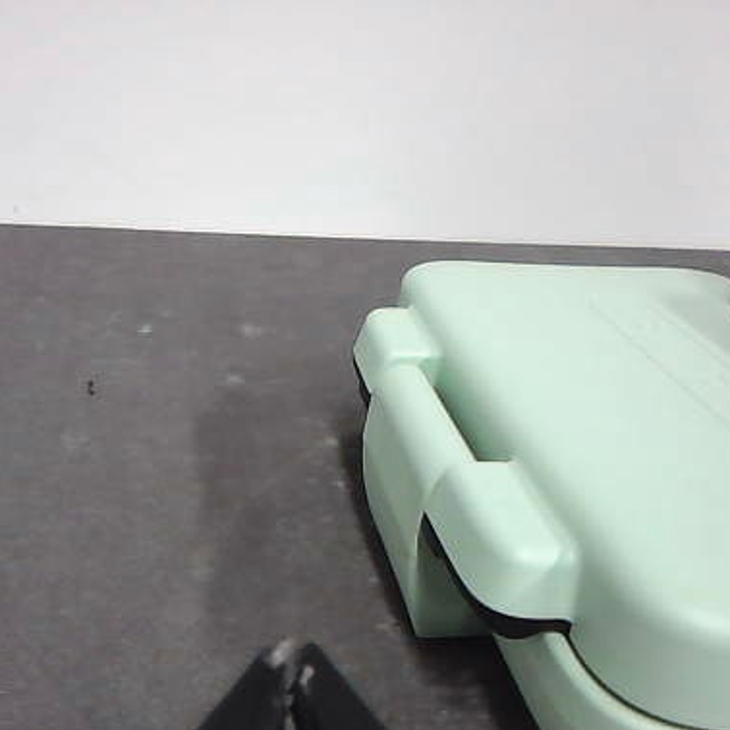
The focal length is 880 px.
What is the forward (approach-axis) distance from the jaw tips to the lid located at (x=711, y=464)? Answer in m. Roughly 0.133 metres.
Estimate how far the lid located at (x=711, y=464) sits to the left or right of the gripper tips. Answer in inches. It's 4.7 inches right.
